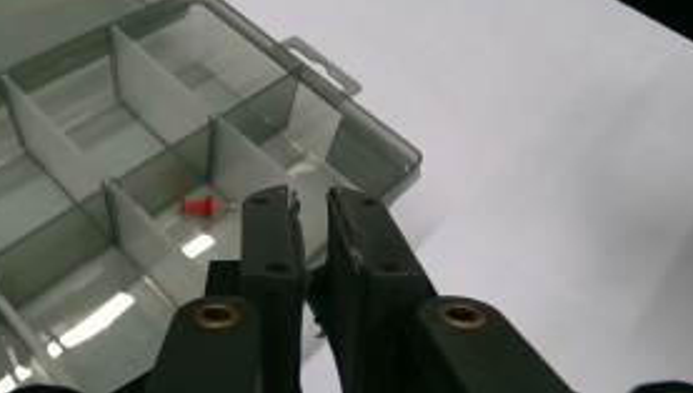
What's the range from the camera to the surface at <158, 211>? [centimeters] Its depth is about 21.2 cm.
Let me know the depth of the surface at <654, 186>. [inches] The depth is 12.1 in.
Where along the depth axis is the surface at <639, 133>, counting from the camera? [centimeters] I'd estimate 33.0 cm.
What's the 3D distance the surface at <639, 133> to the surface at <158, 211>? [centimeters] 26.9 cm or so.
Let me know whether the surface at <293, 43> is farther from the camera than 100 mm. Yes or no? Yes.
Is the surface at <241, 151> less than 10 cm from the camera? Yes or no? No.
